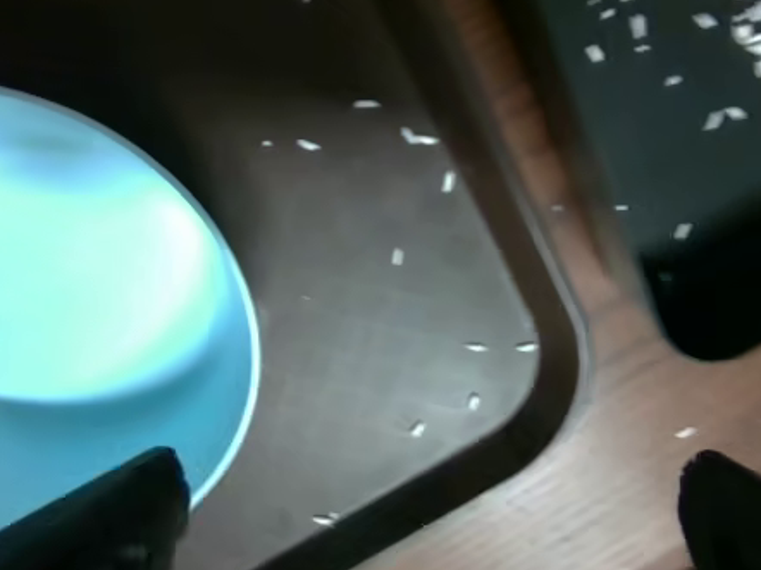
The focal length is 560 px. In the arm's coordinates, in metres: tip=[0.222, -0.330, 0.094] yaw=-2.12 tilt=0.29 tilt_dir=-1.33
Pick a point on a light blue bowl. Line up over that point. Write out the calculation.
Light blue bowl: pixel (66, 336)
Spot straight below the gripper: (365, 315)
Gap right in the image ≈ -0.093 m
Gap up in the image ≈ -0.003 m
Image right, in the arm's axes = (cos(yaw), sin(yaw)) = (cos(-2.12), sin(-2.12)) = (-0.522, -0.853)
Image up, in the arm's axes = (-sin(yaw), cos(yaw)) = (0.853, -0.522)
Move = gap right × image right + gap up × image up = -0.093 × (-0.522, -0.853) + (-0.003) × (0.853, -0.522) = (0.046, 0.081) m
Goal = tip + move = (0.222, -0.330) + (0.046, 0.081) = (0.268, -0.249) m
Distance to move = √(0.046² + 0.081²) = 0.093 m
Lined up before the move (within 0.02 m)? 0.093 ≥ 0.02, so no
